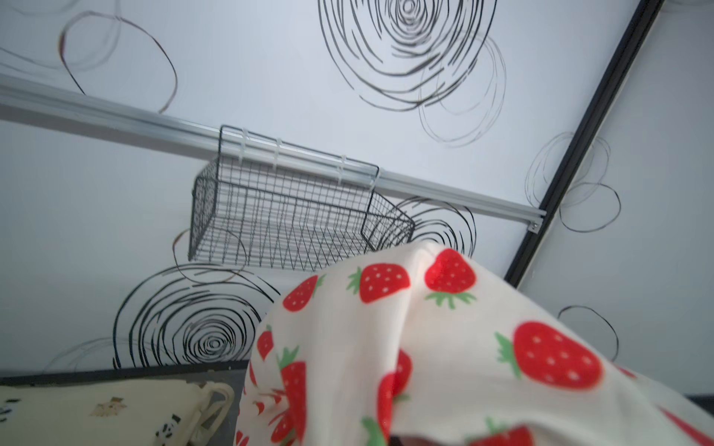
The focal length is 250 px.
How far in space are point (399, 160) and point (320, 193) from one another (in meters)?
0.170

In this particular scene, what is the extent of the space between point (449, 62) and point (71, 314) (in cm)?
75.7

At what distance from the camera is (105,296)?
41.1 centimetres

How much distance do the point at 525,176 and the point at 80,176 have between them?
843 mm

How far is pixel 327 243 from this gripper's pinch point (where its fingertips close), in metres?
0.416

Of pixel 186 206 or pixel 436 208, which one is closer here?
pixel 186 206

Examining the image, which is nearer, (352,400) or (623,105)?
(352,400)

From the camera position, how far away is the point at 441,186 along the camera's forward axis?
0.527 meters

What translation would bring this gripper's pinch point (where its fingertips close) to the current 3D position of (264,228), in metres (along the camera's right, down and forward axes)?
(-0.165, -0.044, 0.363)

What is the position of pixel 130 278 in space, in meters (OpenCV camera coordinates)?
(-0.374, 0.083, 0.415)

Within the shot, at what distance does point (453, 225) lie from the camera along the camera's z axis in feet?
1.959

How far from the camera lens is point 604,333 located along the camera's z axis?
1.801ft

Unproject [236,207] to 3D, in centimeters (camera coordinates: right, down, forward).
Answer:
(-20.3, -2.9, 42.9)

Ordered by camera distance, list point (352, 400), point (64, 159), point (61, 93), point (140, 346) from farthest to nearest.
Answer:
point (140, 346) → point (64, 159) → point (61, 93) → point (352, 400)

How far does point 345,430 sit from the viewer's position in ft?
0.200

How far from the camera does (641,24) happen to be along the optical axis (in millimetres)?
528

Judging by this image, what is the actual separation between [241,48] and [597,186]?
0.779 m

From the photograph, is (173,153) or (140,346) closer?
(173,153)

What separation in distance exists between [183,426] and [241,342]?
200 millimetres

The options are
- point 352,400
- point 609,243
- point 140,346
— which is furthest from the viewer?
point 609,243

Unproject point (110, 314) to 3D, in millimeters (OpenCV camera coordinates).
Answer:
(-414, 141, 422)

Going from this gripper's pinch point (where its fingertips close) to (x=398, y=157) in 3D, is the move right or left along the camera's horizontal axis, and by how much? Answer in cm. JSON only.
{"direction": "right", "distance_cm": 8.5}

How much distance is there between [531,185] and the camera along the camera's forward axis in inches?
24.48

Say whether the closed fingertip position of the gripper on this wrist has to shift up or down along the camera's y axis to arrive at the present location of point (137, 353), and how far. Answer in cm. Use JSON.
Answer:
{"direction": "down", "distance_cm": 16.8}

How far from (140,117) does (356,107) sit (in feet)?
1.025

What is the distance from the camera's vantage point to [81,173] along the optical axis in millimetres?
351

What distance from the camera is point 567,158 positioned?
615 millimetres
